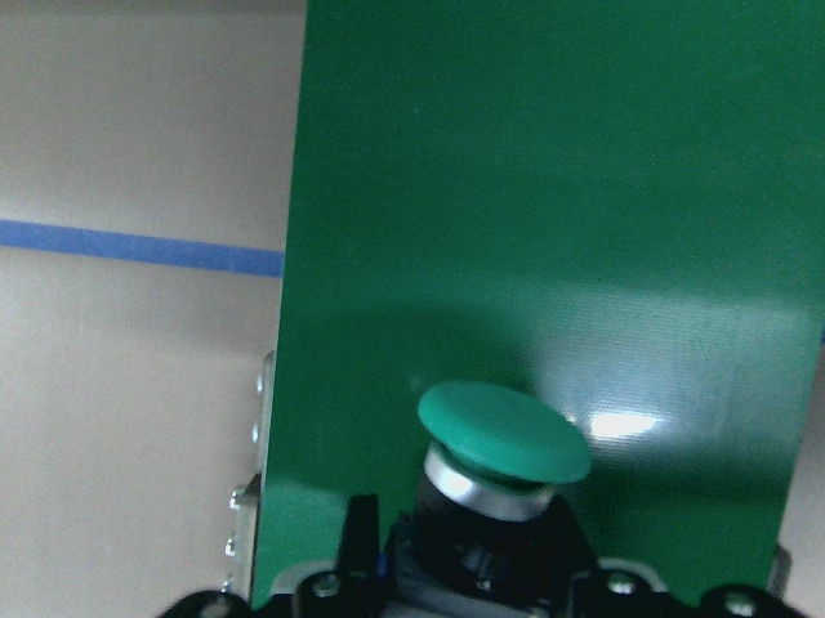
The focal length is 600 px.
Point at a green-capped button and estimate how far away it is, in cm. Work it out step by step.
Pixel: (496, 430)
Endpoints: (419, 415), (588, 449)
Span in the image = √((588 − 419)² + (449 − 415)²) = 172 px
Real span ≈ 4.3 cm
Distance from the camera = focal length × real span / span in the image = 600 × 4.3 / 172 = 15.0 cm
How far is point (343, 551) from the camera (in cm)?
12.7
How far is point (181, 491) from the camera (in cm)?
24.3
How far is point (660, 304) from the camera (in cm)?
16.1
